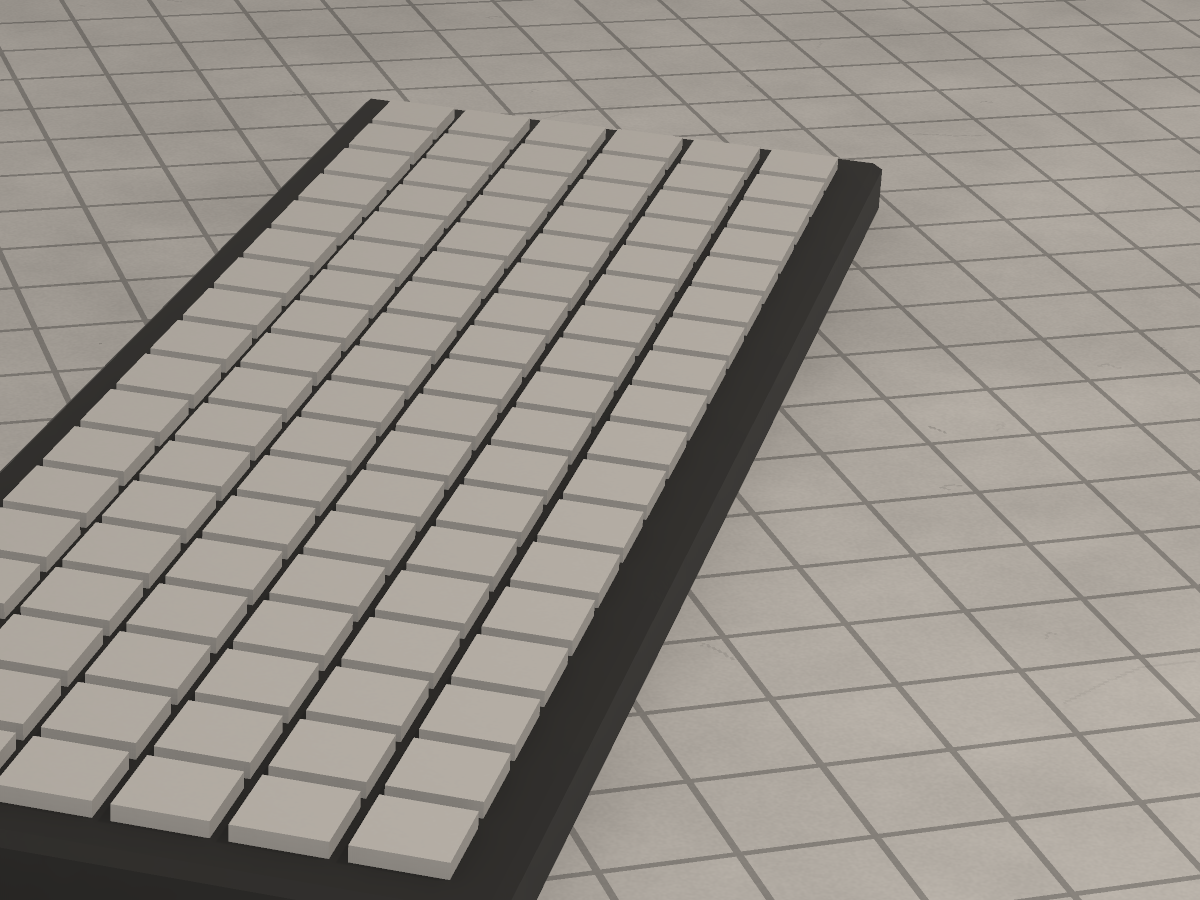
The Euclidean distance from the keyboard at x=397, y=509 to the point at x=978, y=368 measures seventeen centimetres.
The Euclidean distance from the point at x=577, y=777 to the point at x=455, y=894 measures five centimetres.
The Euclidean distance from the point at x=914, y=680 to the point at x=679, y=404 measures nine centimetres.
The Euclidean distance from the point at x=682, y=219 to the point at x=407, y=36 measures nineteen centimetres.
Along the camera's viewing axis, the keyboard at x=397, y=509 is sixty-two centimetres out.
In this image, the point at x=682, y=219 is behind the point at x=577, y=777 by roughly twenty-two centimetres.
The point at x=679, y=404 has a depth from the camera of sixty-seven centimetres.
Taking the point at x=914, y=680 as the reference, the point at x=978, y=368 is farther away by thirteen centimetres.
